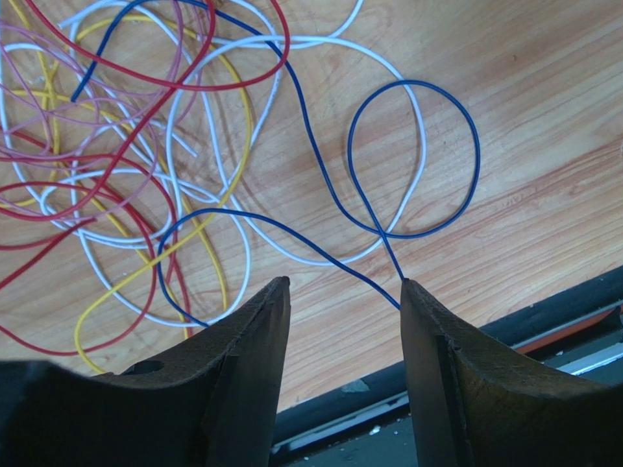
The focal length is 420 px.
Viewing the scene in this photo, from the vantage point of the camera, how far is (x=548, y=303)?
227 mm

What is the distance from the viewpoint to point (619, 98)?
18.0 centimetres

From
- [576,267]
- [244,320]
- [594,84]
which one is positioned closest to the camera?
[244,320]

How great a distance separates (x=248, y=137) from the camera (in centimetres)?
19.0

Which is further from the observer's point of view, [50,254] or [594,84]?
[50,254]

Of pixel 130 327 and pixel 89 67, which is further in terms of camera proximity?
pixel 130 327

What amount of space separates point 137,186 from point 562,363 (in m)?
0.25

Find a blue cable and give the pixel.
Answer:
(413, 161)

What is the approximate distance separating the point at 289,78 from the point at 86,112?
91mm

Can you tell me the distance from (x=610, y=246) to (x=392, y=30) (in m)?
0.16

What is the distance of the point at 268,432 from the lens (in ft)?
0.36

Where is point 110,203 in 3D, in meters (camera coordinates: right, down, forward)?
(-0.095, -0.014, 0.209)

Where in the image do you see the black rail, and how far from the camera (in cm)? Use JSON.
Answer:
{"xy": [608, 292], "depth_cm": 22.6}

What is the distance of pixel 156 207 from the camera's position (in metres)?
0.21

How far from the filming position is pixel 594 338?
231 mm

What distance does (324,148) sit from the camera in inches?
7.67

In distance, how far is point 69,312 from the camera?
0.23m

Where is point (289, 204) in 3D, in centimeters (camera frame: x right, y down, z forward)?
(-1.0, -1.4, 20.6)
